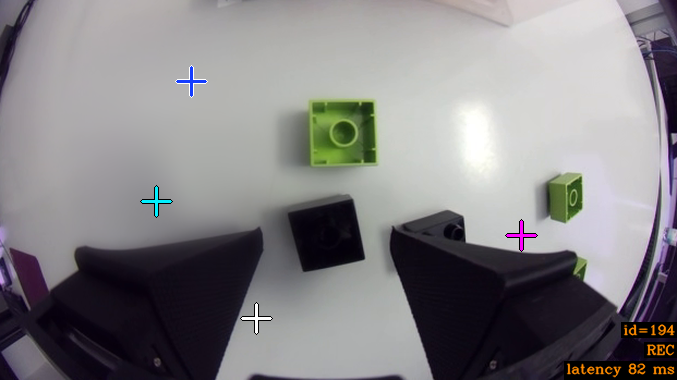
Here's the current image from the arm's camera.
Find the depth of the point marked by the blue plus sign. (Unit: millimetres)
123 mm

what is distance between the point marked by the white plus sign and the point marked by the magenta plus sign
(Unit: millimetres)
201 mm

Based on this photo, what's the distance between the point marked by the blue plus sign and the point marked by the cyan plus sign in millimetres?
82 mm

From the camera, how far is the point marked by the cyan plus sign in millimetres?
130 mm

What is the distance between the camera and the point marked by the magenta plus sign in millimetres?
150 mm

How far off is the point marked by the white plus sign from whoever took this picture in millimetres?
144 mm

